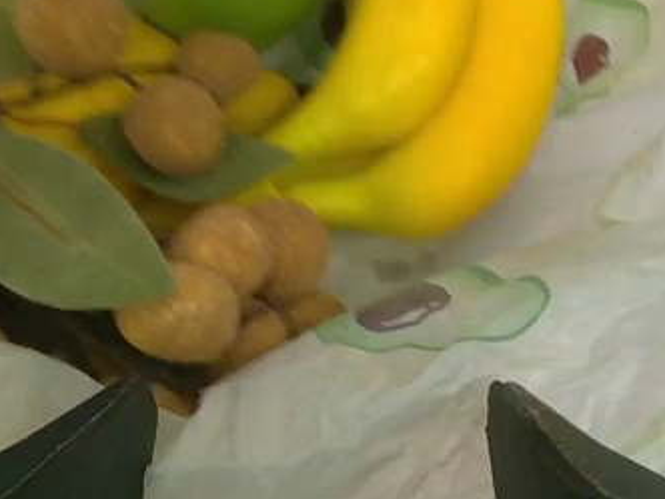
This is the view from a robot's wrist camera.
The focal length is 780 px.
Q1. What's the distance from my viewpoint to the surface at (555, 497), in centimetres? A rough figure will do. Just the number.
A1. 10

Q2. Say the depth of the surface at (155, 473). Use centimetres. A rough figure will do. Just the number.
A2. 14

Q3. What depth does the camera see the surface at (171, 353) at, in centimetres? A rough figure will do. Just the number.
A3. 16

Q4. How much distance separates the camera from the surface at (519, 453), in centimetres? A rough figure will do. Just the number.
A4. 12

